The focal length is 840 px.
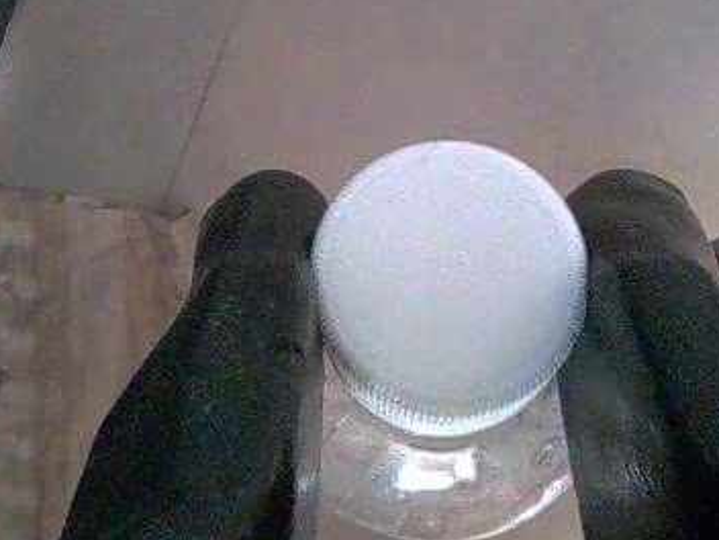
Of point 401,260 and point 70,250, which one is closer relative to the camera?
point 401,260

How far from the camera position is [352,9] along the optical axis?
656mm

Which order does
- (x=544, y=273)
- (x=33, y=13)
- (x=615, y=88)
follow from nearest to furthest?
(x=544, y=273) < (x=615, y=88) < (x=33, y=13)

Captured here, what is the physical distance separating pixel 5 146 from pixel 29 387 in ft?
0.756

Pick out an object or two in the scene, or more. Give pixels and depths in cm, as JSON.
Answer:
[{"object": "white-capped bottle", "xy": [450, 279], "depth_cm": 8.3}]

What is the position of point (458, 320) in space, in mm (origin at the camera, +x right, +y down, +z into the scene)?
(10, 5, 82)

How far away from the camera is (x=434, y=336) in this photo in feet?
0.270

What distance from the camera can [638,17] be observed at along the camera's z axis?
0.594 m

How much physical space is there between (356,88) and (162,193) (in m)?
0.200

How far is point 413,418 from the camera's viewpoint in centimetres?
8.4

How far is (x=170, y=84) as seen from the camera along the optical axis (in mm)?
712

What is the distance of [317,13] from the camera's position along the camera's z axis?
66.5cm

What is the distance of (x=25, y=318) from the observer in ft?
2.622

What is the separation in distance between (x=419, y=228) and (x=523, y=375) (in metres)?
0.018

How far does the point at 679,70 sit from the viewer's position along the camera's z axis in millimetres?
594

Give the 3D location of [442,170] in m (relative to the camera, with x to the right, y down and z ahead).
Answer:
(0.008, -0.010, 0.084)

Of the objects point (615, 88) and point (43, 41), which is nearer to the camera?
point (615, 88)

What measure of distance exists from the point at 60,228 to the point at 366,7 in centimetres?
34.9
